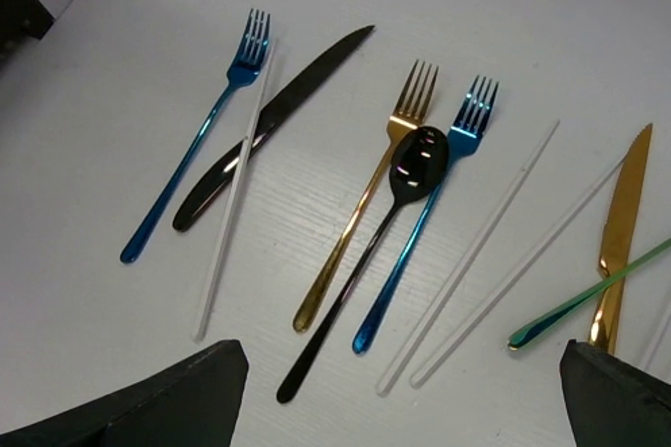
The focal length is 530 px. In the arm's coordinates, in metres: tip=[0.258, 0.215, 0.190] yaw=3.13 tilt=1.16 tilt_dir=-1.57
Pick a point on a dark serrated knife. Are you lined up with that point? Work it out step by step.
Dark serrated knife: at (305, 84)
Spot straight below the gripper: (415, 405)
Gap right in the picture ≈ -0.080 m
Gap up in the picture ≈ 0.234 m
Picture right, in the arm's axes = (cos(yaw), sin(yaw)) = (cos(3.13), sin(3.13)) = (-1.000, 0.012)
Picture up, in the arm's axes = (-sin(yaw), cos(yaw)) = (-0.012, -1.000)
Move = gap right × picture right + gap up × picture up = -0.080 × (-1.000, 0.012) + 0.234 × (-0.012, -1.000) = (0.077, -0.235) m
New position = tip + move = (0.258, 0.215) + (0.077, -0.235) = (0.335, -0.020) m
Distance to move = √(0.077² + (-0.235)²) = 0.247 m
Lined up (within 0.02 m)? 0.247 ≥ 0.02, so no
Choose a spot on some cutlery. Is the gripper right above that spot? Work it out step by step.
Cutlery: at (413, 101)
Spot straight below the gripper: (415, 405)
Gap right in the picture ≈ 0.000 m
Gap up in the picture ≈ 0.218 m
Picture right, in the arm's axes = (cos(yaw), sin(yaw)) = (cos(3.13), sin(3.13)) = (-1.000, 0.012)
Picture up, in the arm's axes = (-sin(yaw), cos(yaw)) = (-0.012, -1.000)
Move = gap right × picture right + gap up × picture up = 0.000 × (-1.000, 0.012) + 0.218 × (-0.012, -1.000) = (-0.003, -0.218) m
New position = tip + move = (0.258, 0.215) + (-0.003, -0.218) = (0.255, -0.003) m
Distance to move = √((-0.003)² + (-0.218)²) = 0.218 m
Lined up (within 0.02 m)? 0.218 ≥ 0.02, so no
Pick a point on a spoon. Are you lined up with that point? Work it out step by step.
Spoon: at (420, 160)
Spot straight below the gripper: (415, 405)
Gap right in the picture ≈ 0.005 m
Gap up in the picture ≈ 0.158 m
Picture right, in the arm's axes = (cos(yaw), sin(yaw)) = (cos(3.13), sin(3.13)) = (-1.000, 0.012)
Picture up, in the arm's axes = (-sin(yaw), cos(yaw)) = (-0.012, -1.000)
Move = gap right × picture right + gap up × picture up = 0.005 × (-1.000, 0.012) + 0.158 × (-0.012, -1.000) = (-0.007, -0.158) m
New position = tip + move = (0.258, 0.215) + (-0.007, -0.158) = (0.251, 0.057) m
Distance to move = √((-0.007)² + (-0.158)²) = 0.158 m
Lined up (within 0.02 m)? 0.158 ≥ 0.02, so no
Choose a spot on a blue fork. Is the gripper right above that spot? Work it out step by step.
Blue fork: at (243, 72)
Spot straight below the gripper: (415, 405)
Gap right in the picture ≈ -0.129 m
Gap up in the picture ≈ 0.249 m
Picture right, in the arm's axes = (cos(yaw), sin(yaw)) = (cos(3.13), sin(3.13)) = (-1.000, 0.012)
Picture up, in the arm's axes = (-sin(yaw), cos(yaw)) = (-0.012, -1.000)
Move = gap right × picture right + gap up × picture up = -0.129 × (-1.000, 0.012) + 0.249 × (-0.012, -1.000) = (0.126, -0.251) m
New position = tip + move = (0.258, 0.215) + (0.126, -0.251) = (0.384, -0.036) m
Distance to move = √(0.126² + (-0.251)²) = 0.281 m
Lined up (within 0.02 m)? 0.281 ≥ 0.02, so no
